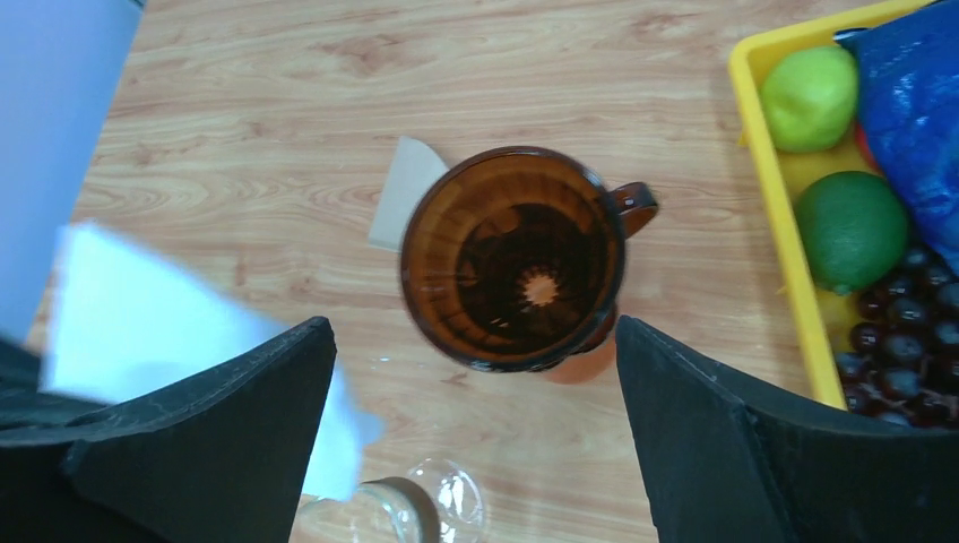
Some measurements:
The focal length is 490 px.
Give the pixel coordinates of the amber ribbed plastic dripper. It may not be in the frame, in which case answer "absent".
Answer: (513, 255)
